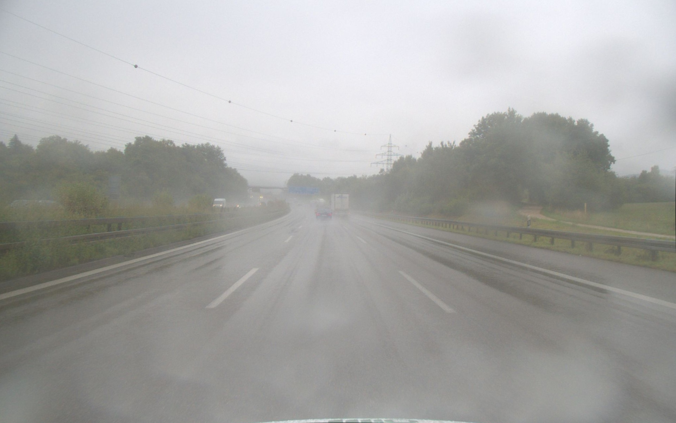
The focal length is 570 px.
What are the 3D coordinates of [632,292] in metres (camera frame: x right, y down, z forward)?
(5.53, 1.52, 10.85)

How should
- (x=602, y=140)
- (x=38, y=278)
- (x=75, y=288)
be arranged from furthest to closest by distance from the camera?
1. (x=602, y=140)
2. (x=75, y=288)
3. (x=38, y=278)

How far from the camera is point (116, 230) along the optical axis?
1930 cm

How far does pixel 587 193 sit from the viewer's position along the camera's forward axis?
2661 inches

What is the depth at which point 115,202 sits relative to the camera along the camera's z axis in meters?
23.7

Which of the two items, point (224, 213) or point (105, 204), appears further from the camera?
point (224, 213)

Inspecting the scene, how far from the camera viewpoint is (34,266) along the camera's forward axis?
12332 mm

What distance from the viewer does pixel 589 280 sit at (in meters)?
12.7

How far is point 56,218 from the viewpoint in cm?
1494

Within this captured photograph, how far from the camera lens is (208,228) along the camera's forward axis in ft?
103

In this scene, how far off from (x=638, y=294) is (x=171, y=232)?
60.6 ft

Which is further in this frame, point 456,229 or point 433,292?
point 456,229

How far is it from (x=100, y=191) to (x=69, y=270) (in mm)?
8436

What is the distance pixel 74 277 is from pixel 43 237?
5.23ft

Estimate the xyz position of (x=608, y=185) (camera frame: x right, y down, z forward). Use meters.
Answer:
(31.01, -2.52, 66.56)

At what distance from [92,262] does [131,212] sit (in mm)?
8887

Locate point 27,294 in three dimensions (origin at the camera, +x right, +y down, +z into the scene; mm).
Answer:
(-5635, 1462, 10140)

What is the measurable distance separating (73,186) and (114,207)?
315 cm

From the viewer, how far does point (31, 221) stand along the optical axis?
13.7m

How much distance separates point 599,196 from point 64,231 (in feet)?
211

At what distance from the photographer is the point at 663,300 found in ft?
32.8

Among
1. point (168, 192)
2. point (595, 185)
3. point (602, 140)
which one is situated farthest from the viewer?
point (602, 140)

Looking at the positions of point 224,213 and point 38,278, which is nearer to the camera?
point 38,278
